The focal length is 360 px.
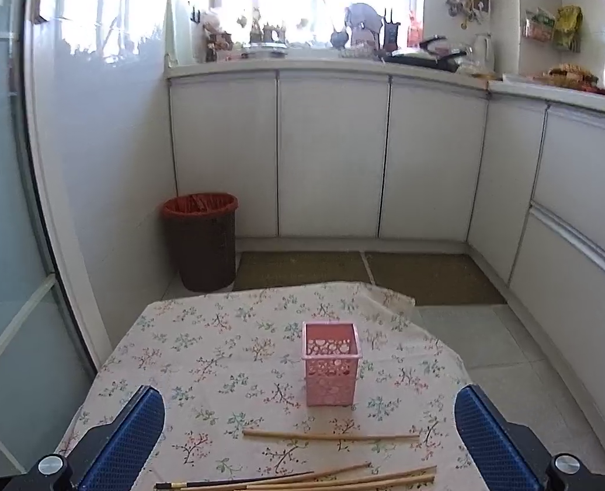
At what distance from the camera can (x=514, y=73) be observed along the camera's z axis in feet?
4.449

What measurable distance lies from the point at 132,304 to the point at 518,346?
3.896 feet

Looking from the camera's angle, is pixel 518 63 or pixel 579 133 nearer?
pixel 579 133

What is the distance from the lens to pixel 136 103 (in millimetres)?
938

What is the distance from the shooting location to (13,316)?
35.3 cm

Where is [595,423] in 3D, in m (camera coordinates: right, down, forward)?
(0.759, 0.427, 0.607)

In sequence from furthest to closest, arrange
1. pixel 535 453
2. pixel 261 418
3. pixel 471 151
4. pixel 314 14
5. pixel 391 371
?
pixel 314 14 → pixel 471 151 → pixel 391 371 → pixel 261 418 → pixel 535 453

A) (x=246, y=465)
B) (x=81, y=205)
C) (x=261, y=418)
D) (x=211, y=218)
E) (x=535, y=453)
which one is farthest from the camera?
(x=211, y=218)

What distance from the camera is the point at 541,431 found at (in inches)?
25.73

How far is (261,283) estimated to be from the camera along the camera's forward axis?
4.216 ft

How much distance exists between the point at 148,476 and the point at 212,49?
1.717 meters

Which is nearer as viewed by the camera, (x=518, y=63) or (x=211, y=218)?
(x=211, y=218)

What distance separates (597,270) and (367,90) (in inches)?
37.22

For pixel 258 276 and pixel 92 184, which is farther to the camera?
pixel 258 276

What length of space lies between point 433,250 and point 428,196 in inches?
10.04

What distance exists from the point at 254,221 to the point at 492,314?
3.169 feet

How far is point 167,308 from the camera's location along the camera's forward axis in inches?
27.38

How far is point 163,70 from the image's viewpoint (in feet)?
3.648

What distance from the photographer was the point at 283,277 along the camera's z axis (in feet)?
4.345

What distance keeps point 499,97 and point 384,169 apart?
538 millimetres

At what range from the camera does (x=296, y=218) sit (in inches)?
56.10

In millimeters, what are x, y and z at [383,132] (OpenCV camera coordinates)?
(297, -427, 1271)

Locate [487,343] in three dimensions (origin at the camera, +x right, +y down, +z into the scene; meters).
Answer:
(0.573, 0.290, 0.975)
